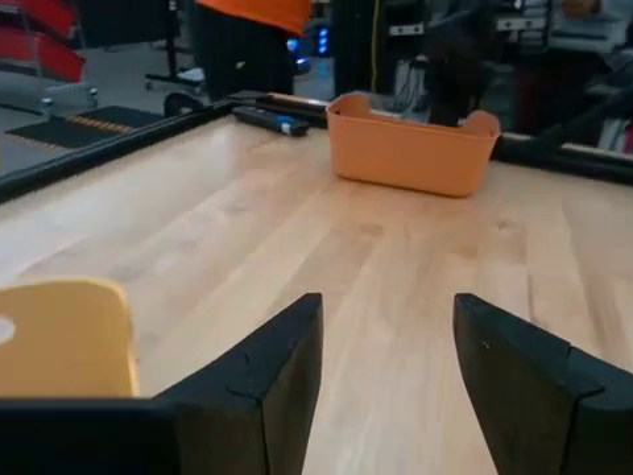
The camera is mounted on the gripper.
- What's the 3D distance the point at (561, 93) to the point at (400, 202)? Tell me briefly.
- Straight line: 70.5 cm.
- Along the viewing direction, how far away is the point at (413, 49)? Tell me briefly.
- Maybe 47.9 cm.
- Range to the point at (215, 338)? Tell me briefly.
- Roughly 30.2 cm.
